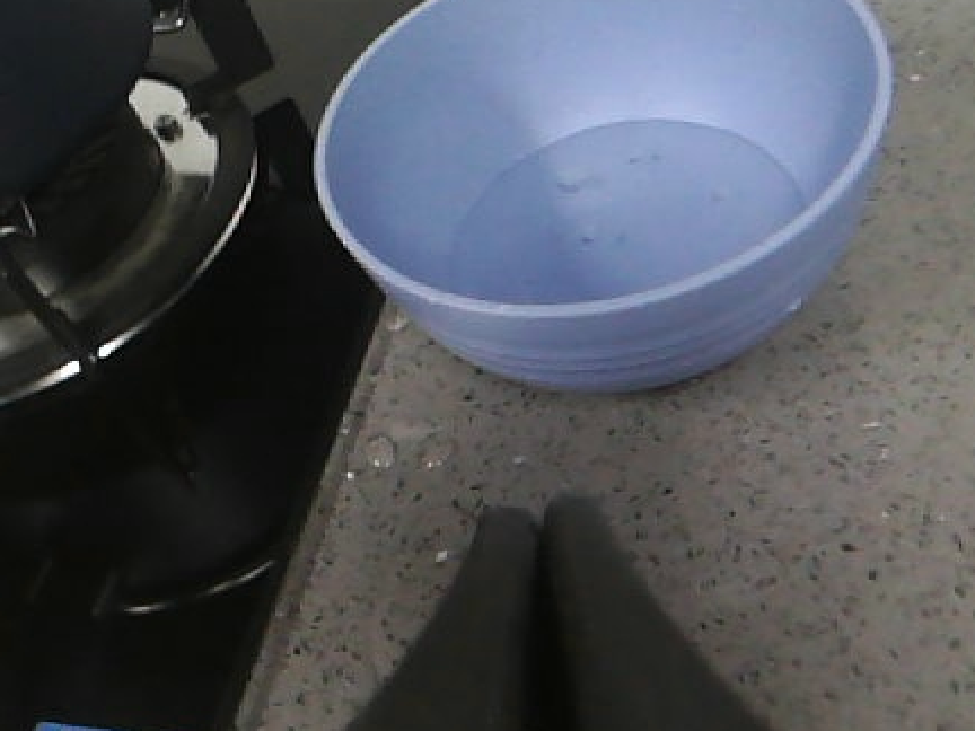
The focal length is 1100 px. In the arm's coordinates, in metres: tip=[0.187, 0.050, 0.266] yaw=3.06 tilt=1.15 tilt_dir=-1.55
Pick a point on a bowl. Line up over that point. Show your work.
Bowl: pixel (608, 163)
Where the gripper would land: below the picture
Error right in the picture ≈ -0.007 m
Error up in the picture ≈ 0.220 m
Picture right, in the arm's axes = (cos(yaw), sin(yaw)) = (cos(3.06), sin(3.06)) = (-0.997, 0.082)
Picture up, in the arm's axes = (-sin(yaw), cos(yaw)) = (-0.082, -0.997)
Move = error right × picture right + error up × picture up = -0.007 × (-0.997, 0.082) + 0.220 × (-0.082, -0.997) = (-0.011, -0.220) m
Target = tip + move = (0.187, 0.050) + (-0.011, -0.220) = (0.176, -0.170) m
Length of the move = √((-0.011)² + (-0.220)²) = 0.220 m
Lined up before the move (within 0.02 m)? 0.220 ≥ 0.02, so no
